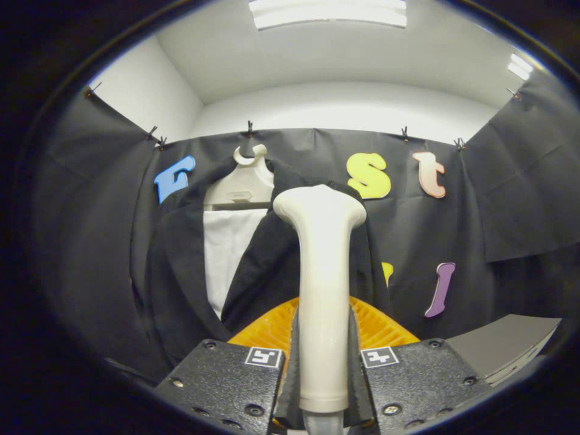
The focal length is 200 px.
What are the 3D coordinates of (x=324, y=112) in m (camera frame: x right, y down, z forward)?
(0.193, -0.802, 1.095)

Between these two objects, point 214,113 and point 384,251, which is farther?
point 214,113

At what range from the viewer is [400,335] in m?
0.068

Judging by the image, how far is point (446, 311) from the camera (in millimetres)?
579

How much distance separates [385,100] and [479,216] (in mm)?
1074

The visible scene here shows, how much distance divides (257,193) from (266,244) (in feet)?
0.373

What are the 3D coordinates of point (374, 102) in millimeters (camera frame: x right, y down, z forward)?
(527, -923, 1017)

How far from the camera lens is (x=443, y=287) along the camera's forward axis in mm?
602

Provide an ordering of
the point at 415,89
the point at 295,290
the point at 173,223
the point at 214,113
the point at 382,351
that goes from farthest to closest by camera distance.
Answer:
the point at 214,113, the point at 415,89, the point at 173,223, the point at 295,290, the point at 382,351

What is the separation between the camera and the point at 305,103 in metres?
1.200

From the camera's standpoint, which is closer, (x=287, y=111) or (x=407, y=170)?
(x=407, y=170)

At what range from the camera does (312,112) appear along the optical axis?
1.141 metres

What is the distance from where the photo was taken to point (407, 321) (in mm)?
571

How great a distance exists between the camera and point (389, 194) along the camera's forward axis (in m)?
0.735

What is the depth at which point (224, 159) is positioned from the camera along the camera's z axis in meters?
0.368

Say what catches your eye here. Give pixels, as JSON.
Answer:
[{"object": "black cloth wall", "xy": [515, 199]}, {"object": "grey flat panel", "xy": [505, 341]}]

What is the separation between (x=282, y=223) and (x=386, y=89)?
5.163 ft

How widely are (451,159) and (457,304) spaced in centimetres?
89.5
